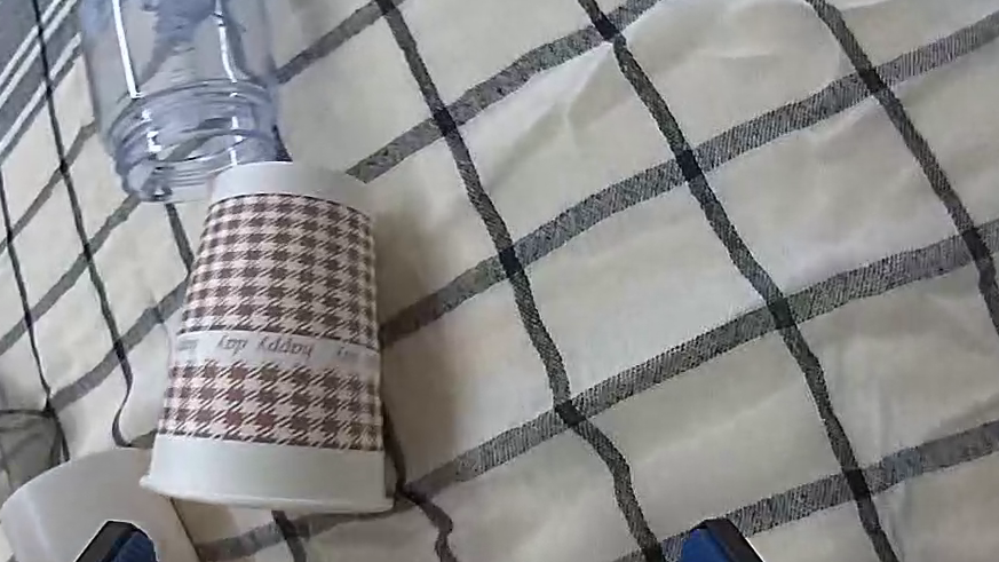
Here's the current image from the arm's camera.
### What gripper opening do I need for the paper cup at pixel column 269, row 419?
5.5 centimeters

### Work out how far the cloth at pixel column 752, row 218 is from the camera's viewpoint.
17.2 centimeters

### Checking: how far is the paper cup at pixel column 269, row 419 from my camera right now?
17.3 centimeters

